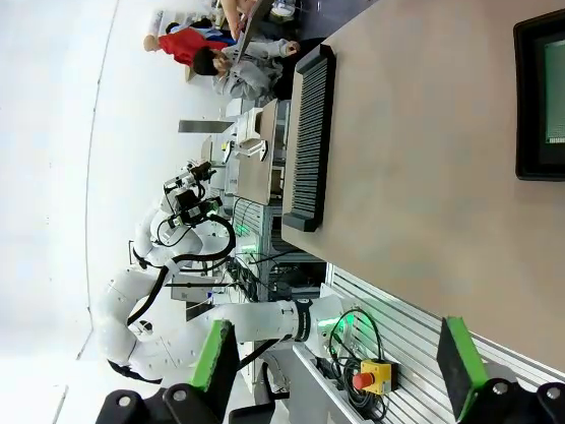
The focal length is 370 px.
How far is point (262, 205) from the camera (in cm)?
212.6
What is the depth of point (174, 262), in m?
1.047
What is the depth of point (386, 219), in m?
0.656
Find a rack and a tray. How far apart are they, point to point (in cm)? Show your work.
Rack: at (312, 137), depth ~ 93.2 cm
Tray: at (527, 103), depth ~ 35.3 cm
Difference across the image ~ 27.5 cm
Depth difference = 93.2 - 35.3 = 57.9 cm
Total distance = sqrt(difference across the image**2 + depth difference**2) = sqrt(27.5**2 + 57.9**2) = 64.1 cm
